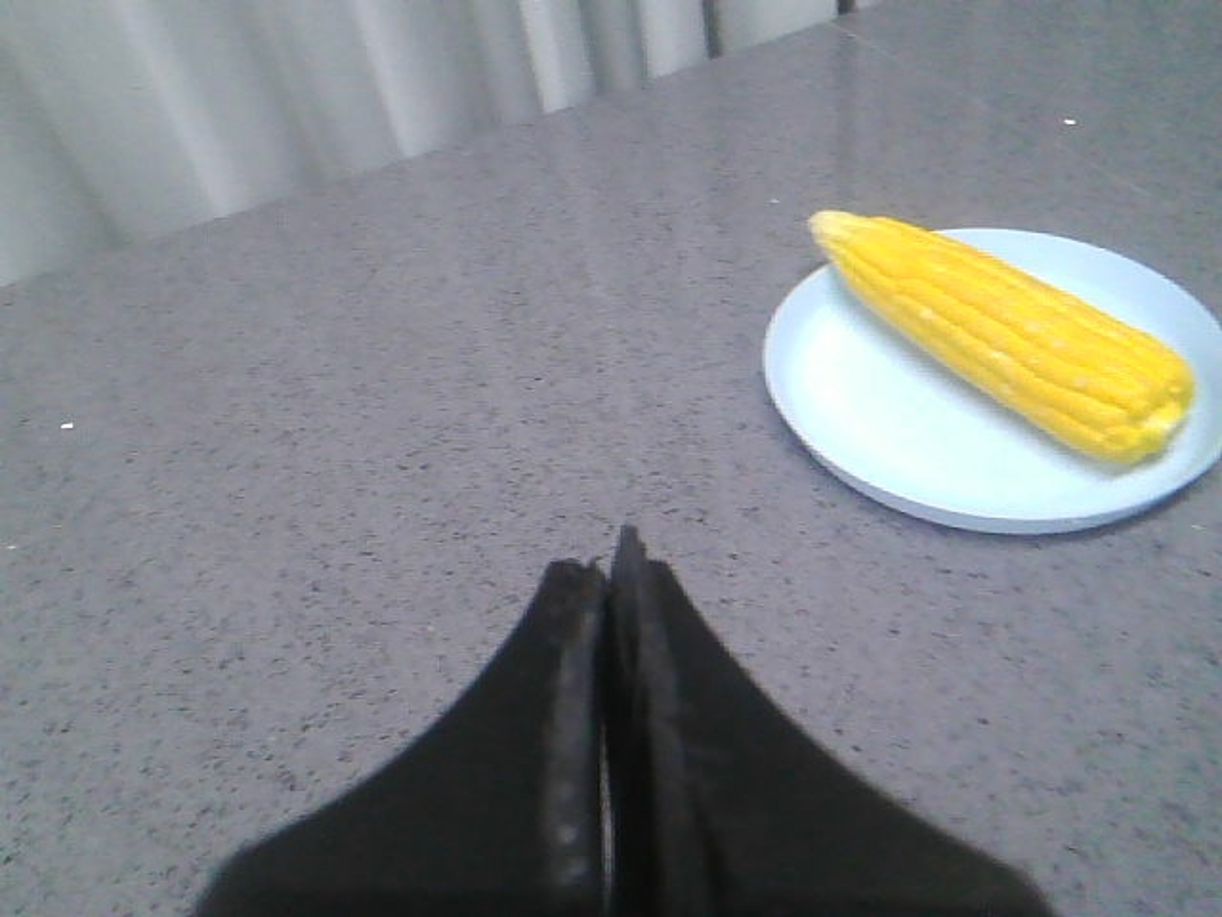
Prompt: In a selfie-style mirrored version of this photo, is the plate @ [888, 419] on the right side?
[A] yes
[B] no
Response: [B] no

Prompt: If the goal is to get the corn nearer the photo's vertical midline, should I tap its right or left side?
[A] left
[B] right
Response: [B] right

